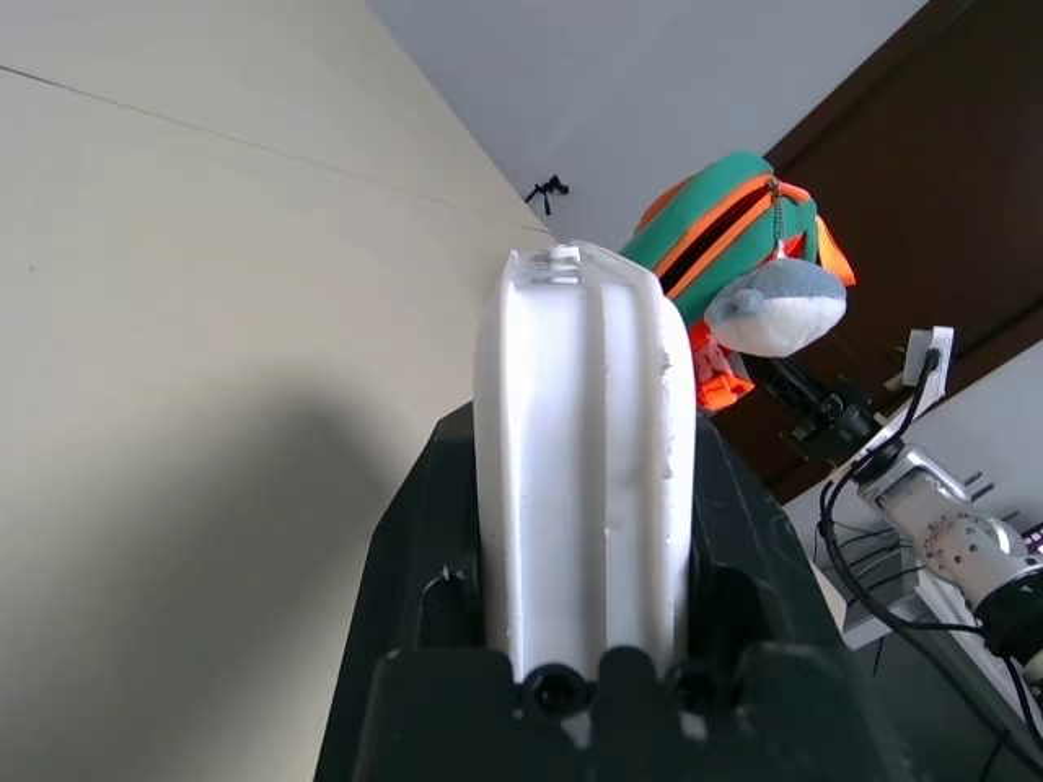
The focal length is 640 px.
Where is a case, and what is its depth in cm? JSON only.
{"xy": [579, 458], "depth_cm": 8.3}
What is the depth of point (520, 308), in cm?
8.6
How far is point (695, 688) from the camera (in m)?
0.068
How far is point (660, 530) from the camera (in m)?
0.081
